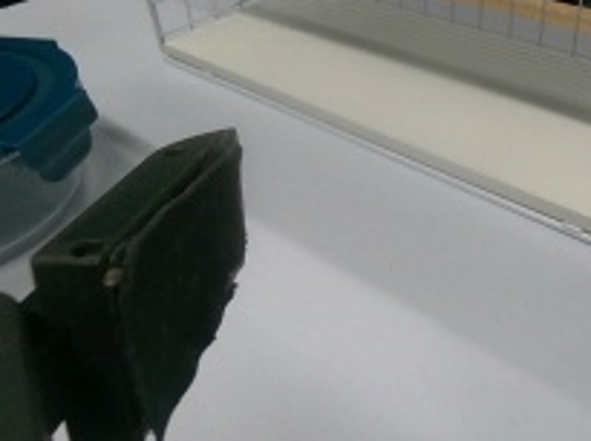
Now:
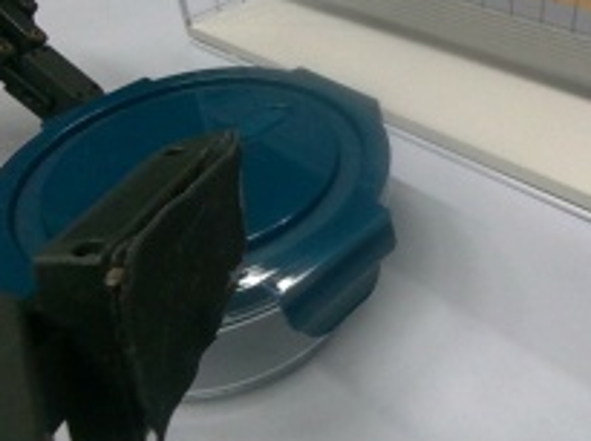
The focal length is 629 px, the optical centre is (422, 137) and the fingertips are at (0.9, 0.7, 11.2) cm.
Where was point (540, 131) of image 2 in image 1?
[508, 142]
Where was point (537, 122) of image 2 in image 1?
[505, 134]
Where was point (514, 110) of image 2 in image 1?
[483, 123]
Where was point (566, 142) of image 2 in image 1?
[533, 153]
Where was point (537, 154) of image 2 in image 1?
[505, 165]
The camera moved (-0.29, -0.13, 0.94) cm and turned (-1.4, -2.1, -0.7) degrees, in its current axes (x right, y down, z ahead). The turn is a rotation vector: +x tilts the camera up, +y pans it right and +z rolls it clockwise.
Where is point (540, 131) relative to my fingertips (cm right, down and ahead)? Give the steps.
Same point in image 1: (508, 142)
Lens distortion: small
Corrected for the turn = (508, 142) rotated by (1.4, 2.1, 0.7) degrees = (532, 128)
Shift in x = 532 - 540 = -8 px, too small to triangulate
Depth by eye ≈ 34.7 cm
Right of the camera = (x - centre x) × depth / focal length = (540 - 422) × 34.7 / 629 = 6.5 cm
Down from the camera = (y - centre y) × depth / focal length = (131 - 137) × 34.7 / 629 = -0.3 cm
Offset = (right, down, depth) - fingertips = (6.5, -0.3, 34.7) - (0.9, 0.7, 11.2) = (5.6, -1.0, 23.5) cm
Between the fingers? no
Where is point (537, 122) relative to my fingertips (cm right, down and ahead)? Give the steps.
Same point in image 1: (505, 134)
Lens distortion: small
Corrected for the turn = (505, 134) rotated by (1.4, 2.1, 0.7) degrees = (529, 120)
Shift in x = 529 - 537 = -8 px, too small to triangulate
Depth by eye ≈ 35.4 cm
Right of the camera = (x - centre x) × depth / focal length = (537 - 422) × 35.4 / 629 = 6.5 cm
Down from the camera = (y - centre y) × depth / focal length = (122 - 137) × 35.4 / 629 = -0.8 cm
Offset = (right, down, depth) - fingertips = (6.5, -0.8, 35.4) - (0.9, 0.7, 11.2) = (5.6, -1.5, 24.2) cm
Between the fingers? no
